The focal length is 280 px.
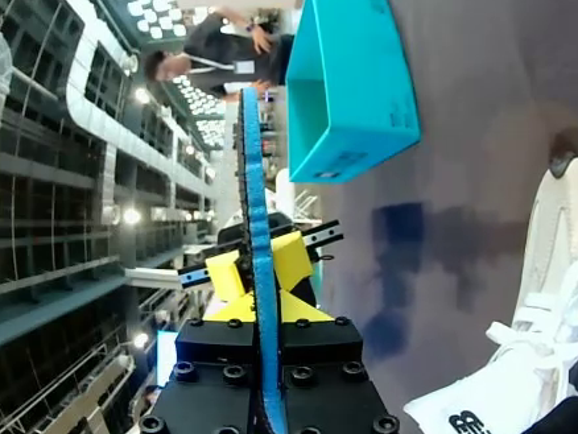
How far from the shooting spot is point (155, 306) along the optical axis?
7.41m

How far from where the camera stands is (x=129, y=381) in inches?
233.08

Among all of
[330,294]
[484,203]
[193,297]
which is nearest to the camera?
[484,203]

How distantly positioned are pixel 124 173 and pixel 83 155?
1.51m

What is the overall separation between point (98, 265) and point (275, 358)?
284.20 inches

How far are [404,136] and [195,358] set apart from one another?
1.200 ft

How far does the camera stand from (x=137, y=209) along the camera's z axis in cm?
688.7

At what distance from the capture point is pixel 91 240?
17.840ft

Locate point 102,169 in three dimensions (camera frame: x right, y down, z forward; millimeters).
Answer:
(-4337, -1019, 5344)

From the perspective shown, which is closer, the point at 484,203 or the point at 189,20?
the point at 484,203

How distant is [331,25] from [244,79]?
134.2 cm

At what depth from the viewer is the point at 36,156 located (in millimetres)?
3465

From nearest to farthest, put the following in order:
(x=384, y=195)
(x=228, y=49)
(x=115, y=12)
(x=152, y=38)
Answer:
(x=384, y=195) → (x=228, y=49) → (x=115, y=12) → (x=152, y=38)

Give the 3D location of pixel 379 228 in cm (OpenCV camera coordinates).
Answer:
(17.0, 2.4, 50.4)

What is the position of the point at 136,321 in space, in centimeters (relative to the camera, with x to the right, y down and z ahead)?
(-413.3, 300.6, 649.2)

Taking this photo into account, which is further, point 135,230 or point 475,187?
point 135,230

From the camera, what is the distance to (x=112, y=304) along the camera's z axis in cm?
614.6

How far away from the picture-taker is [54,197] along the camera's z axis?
419.9 cm

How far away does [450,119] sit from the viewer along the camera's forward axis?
280mm

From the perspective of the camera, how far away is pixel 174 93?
675.3cm

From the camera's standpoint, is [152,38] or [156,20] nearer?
[156,20]

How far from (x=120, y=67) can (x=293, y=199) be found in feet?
19.98

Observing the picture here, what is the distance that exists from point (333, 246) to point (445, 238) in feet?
1.65
